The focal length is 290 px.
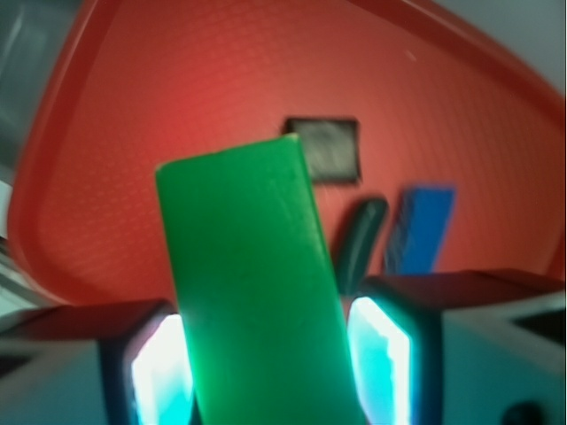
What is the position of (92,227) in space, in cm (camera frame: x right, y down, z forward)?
(-12.3, 0.7, 19.8)

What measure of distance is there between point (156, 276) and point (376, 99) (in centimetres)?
19.1

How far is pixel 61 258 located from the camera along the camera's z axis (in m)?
0.201

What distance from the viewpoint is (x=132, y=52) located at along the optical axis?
7.30 inches

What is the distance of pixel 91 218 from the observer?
0.648 ft

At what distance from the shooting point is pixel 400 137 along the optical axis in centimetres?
19.2

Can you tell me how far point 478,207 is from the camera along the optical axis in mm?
198

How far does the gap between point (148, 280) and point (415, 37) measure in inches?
9.67

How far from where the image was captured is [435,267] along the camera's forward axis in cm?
20.2

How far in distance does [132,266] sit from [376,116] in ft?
0.641

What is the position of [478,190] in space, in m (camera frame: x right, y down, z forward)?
(0.147, -0.018, 0.197)

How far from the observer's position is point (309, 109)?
0.622 ft

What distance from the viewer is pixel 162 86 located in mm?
188

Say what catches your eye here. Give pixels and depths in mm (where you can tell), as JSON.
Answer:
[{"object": "black block", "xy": [323, 148], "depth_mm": 170}, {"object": "green block", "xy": [258, 291]}]

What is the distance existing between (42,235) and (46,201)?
25 mm
